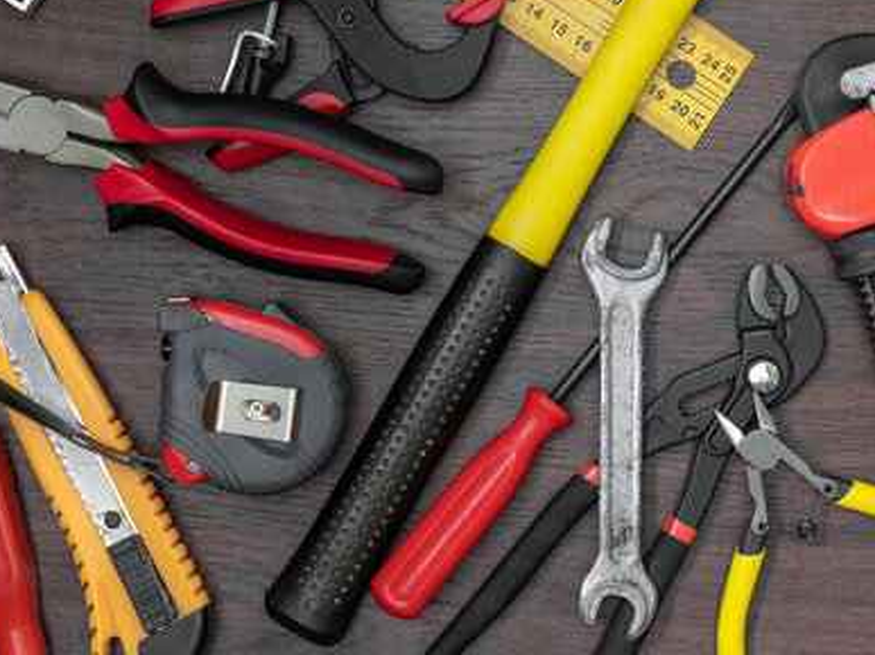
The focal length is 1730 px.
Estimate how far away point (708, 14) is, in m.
0.606
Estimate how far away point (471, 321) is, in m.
0.578
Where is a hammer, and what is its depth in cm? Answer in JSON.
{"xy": [550, 190], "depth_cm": 57.9}
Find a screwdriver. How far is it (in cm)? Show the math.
Location: (521, 441)
Opposite edges: (385, 608), (792, 98)
Apparent size = √((792 - 385)² + (608 - 98)²) = 652 px
True size ≈ 21.9 cm
Distance = focal length · true size / apparent size = 1730 · 21.9 / 652 = 58.1 cm
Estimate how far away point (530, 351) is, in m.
0.602
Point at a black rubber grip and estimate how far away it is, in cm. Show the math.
Location: (405, 446)
Opposite edges: (297, 631), (514, 256)
Apparent size = √((514 - 297)² + (631 - 256)²) = 433 px
True size ≈ 14.4 cm
Distance = focal length · true size / apparent size = 1730 · 14.4 / 433 = 57.5 cm
